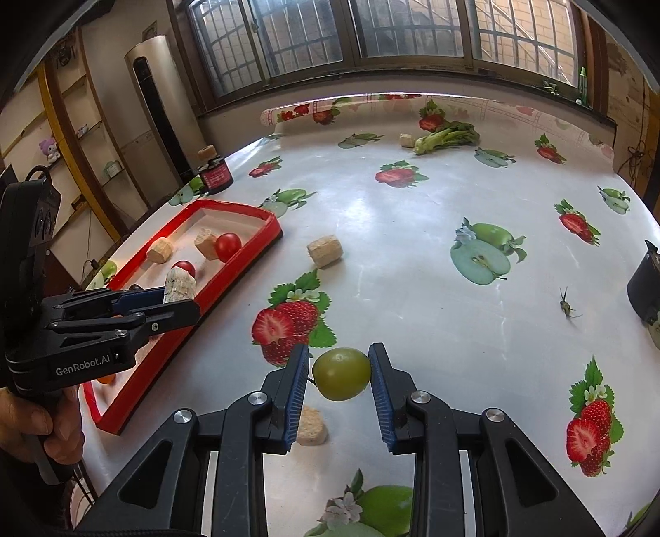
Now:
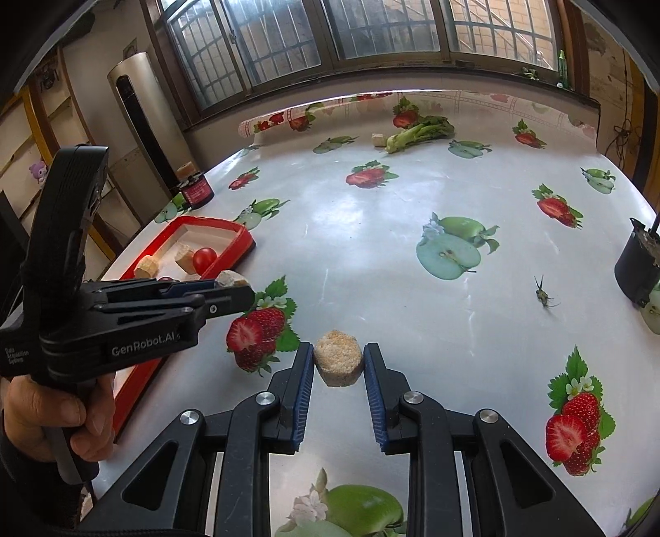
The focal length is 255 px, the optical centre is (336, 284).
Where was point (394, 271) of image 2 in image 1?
[429, 272]
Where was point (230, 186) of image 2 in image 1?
[250, 173]
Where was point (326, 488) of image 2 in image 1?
[362, 489]
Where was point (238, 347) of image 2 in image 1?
[266, 340]
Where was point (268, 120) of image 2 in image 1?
[293, 110]
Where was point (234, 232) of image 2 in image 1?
[260, 219]
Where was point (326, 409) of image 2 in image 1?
[363, 409]
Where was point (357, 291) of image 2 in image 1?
[393, 289]
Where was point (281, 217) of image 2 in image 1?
[309, 209]
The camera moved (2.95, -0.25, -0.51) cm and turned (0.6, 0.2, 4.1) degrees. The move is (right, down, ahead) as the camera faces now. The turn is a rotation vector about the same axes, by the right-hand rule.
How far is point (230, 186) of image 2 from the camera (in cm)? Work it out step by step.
Match in image 1: (250, 173)
Lens distortion: too large to triangulate
Estimated depth ≈ 45.6 cm
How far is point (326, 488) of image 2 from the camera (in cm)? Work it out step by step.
Match in image 1: (362, 489)
Lens distortion: too large to triangulate
Estimated depth ≈ 11.9 cm
